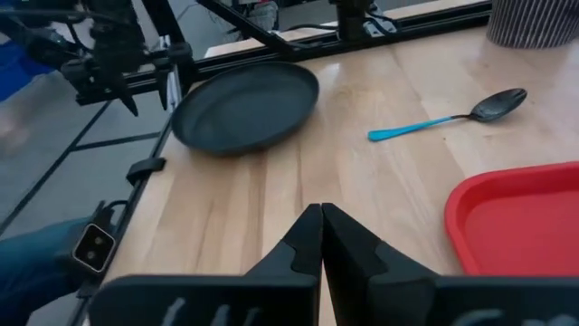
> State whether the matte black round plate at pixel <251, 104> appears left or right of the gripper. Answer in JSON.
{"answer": "left"}
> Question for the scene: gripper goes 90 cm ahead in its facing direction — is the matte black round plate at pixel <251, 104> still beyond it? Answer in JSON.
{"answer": false}
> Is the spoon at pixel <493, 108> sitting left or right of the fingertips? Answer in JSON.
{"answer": "right"}
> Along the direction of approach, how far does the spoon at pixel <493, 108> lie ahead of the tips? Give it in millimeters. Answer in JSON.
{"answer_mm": 279}
